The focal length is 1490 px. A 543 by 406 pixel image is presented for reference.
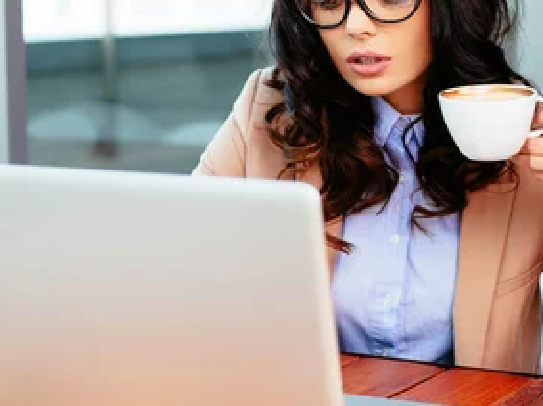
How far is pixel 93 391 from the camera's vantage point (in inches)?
57.3

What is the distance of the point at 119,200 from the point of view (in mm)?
1333

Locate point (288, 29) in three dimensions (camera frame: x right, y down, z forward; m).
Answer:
(0.02, -0.25, 2.13)

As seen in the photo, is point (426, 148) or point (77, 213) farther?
point (426, 148)

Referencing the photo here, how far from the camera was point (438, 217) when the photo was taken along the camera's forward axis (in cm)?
207

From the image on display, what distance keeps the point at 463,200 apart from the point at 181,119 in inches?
83.7

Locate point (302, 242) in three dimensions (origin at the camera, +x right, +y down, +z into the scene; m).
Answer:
(0.03, 0.03, 1.26)

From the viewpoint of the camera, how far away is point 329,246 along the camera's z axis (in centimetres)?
207

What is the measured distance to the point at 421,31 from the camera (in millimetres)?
2006

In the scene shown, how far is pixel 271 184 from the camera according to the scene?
126 centimetres

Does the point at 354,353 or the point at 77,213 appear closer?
the point at 77,213

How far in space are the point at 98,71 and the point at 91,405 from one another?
2374 millimetres

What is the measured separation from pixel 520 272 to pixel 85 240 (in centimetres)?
84

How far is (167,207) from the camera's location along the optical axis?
131 cm

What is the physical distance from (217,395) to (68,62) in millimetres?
2260

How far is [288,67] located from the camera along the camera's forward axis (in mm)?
2156

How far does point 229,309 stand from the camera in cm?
132

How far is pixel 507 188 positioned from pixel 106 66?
1934 mm

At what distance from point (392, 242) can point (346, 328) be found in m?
0.14

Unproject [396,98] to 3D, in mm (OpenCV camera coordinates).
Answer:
(182, -153, 2169)
